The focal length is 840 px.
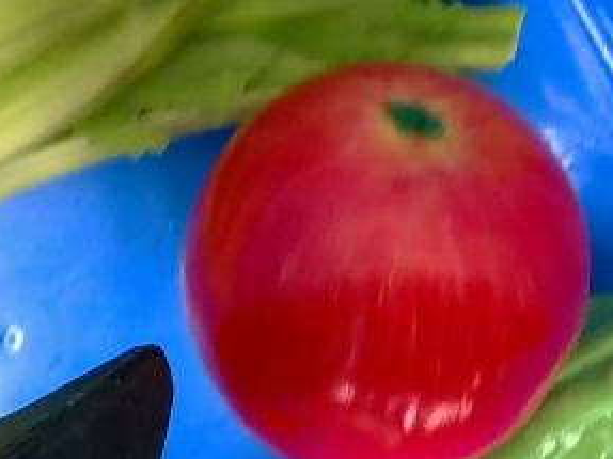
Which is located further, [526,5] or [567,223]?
[526,5]

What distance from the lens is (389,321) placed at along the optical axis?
0.443 ft

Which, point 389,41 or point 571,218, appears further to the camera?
point 389,41

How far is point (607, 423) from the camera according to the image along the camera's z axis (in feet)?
0.622

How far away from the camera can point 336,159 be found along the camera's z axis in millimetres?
140

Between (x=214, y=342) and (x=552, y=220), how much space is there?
6.5 centimetres

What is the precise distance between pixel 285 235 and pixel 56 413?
45mm

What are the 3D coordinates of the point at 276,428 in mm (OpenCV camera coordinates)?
(-5, 36, 152)

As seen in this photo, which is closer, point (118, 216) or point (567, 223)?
point (567, 223)

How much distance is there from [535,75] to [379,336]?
0.328 ft

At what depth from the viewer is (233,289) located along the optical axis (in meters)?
0.146

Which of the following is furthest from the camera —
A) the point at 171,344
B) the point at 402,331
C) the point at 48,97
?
the point at 171,344

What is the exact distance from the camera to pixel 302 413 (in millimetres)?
146

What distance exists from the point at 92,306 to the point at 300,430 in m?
0.083

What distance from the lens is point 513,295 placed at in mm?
138

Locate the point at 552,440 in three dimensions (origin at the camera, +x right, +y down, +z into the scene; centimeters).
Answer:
(5.8, 5.0, 19.0)

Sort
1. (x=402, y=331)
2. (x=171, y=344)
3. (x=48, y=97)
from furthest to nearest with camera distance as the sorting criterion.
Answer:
(x=171, y=344)
(x=48, y=97)
(x=402, y=331)

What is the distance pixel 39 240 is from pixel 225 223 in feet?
0.242

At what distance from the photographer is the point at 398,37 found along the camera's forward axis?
184 mm

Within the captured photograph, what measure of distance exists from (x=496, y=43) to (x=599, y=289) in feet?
0.269

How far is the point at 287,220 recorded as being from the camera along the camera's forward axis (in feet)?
0.459

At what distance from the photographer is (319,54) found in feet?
0.603

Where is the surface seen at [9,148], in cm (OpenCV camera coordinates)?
(-5.5, -1.5, 16.6)
